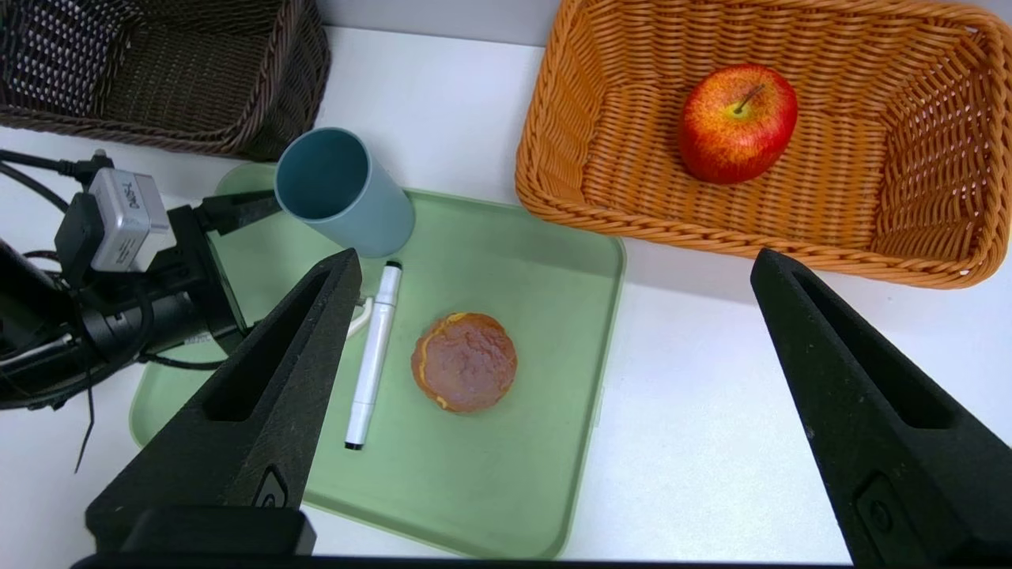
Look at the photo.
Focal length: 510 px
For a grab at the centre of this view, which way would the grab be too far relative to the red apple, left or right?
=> Left
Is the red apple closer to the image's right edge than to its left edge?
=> Yes
